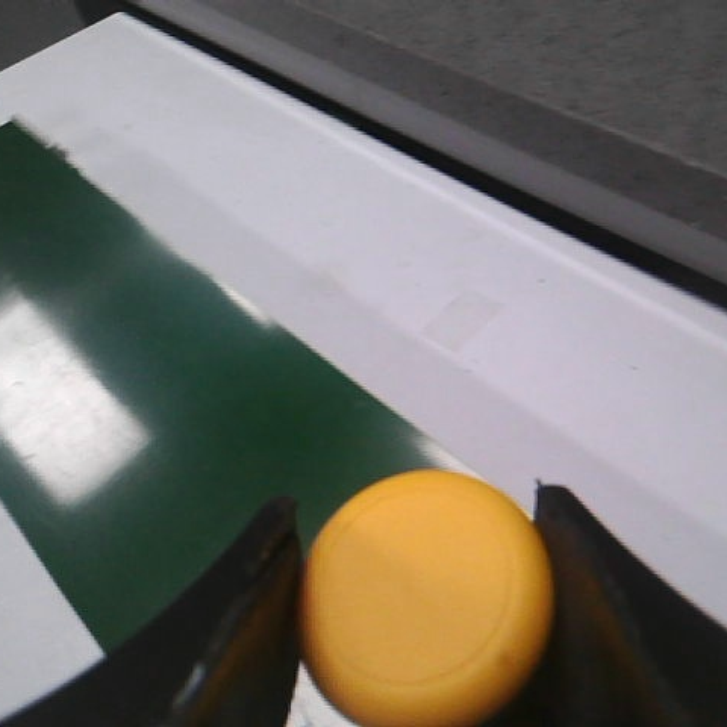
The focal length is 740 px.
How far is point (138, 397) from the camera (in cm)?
36.4
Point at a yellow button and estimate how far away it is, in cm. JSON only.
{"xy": [426, 602], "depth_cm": 9.6}
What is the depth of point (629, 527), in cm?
35.5
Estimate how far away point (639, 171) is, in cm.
40.2
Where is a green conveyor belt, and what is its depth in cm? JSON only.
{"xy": [131, 409], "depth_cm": 36.0}
